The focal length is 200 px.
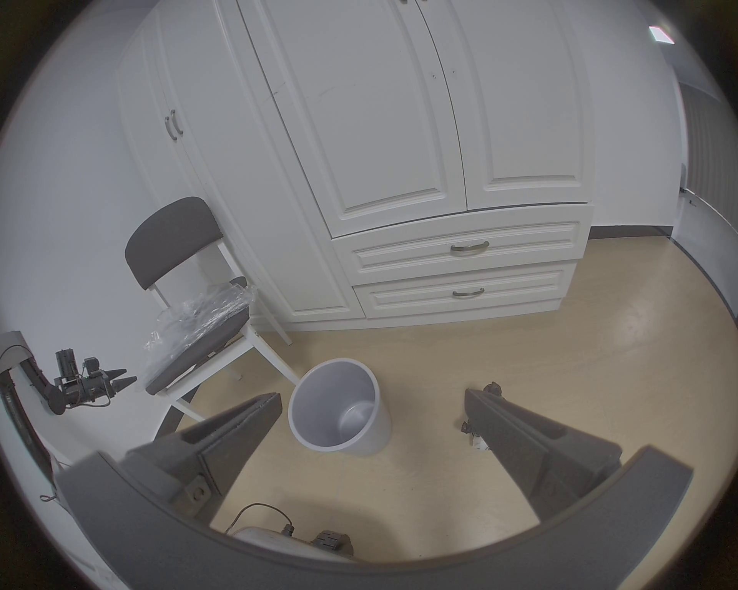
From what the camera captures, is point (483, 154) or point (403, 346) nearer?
point (483, 154)

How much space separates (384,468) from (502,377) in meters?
0.450

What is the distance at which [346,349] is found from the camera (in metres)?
0.830

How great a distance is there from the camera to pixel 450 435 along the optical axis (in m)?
0.465

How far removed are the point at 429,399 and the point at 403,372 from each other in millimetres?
136

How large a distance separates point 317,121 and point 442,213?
0.394m

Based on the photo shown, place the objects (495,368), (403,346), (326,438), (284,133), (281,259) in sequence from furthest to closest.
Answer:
(403,346), (281,259), (495,368), (326,438), (284,133)

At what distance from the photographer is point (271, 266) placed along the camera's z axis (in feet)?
2.365

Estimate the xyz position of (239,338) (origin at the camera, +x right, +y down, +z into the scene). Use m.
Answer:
(-0.330, 0.110, 0.450)

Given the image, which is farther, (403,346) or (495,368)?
(403,346)

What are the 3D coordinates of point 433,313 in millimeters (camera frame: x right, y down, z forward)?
(253, 69, 747)

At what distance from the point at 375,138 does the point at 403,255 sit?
32.4 centimetres

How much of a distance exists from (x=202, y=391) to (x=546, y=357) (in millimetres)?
1604

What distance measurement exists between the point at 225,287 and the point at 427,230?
1.988 ft

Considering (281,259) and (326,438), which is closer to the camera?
(326,438)

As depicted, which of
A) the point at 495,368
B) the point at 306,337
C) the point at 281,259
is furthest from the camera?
the point at 306,337

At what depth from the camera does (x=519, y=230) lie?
450 millimetres

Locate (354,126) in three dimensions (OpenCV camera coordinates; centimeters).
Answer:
(-3.4, -39.6, 38.2)

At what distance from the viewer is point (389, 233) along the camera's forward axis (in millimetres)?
542

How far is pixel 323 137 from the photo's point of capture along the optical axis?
40.5cm

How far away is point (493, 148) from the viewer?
0.352 m

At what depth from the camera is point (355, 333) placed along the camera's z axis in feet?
2.915

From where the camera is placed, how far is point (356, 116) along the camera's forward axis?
0.364m
